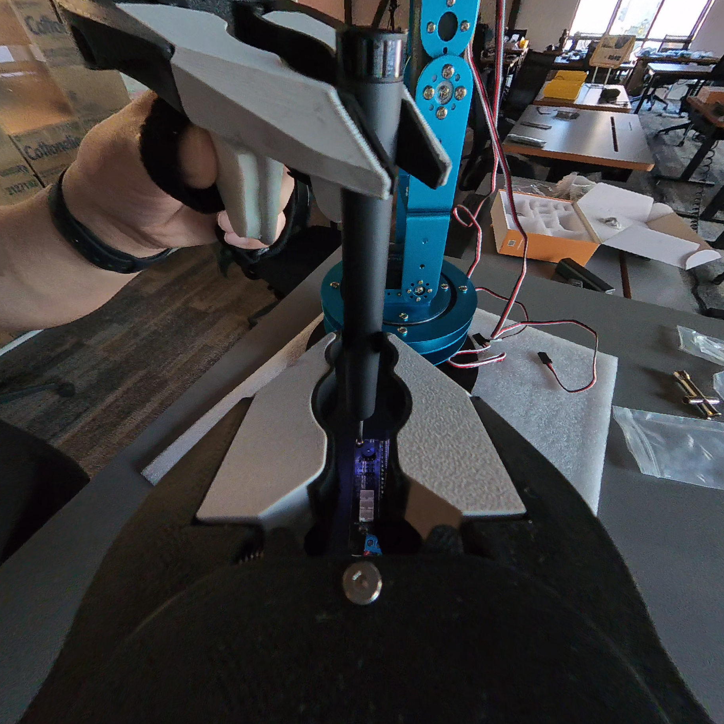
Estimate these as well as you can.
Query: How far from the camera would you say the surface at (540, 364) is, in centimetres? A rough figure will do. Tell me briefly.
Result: 30cm.
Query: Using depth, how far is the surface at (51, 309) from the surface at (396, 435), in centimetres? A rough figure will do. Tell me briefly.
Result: Somewhere around 33cm.
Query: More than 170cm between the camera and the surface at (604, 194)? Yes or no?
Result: No
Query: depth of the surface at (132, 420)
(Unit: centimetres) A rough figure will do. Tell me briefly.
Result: Around 142cm.
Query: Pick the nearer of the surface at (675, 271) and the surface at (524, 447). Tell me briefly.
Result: the surface at (524, 447)
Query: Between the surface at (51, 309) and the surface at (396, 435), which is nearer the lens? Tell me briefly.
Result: The closer one is the surface at (396, 435).
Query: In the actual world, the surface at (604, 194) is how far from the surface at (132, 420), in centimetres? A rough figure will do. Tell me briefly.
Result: Just about 212cm.
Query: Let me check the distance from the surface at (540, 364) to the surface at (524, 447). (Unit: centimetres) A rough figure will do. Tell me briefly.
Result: 25cm
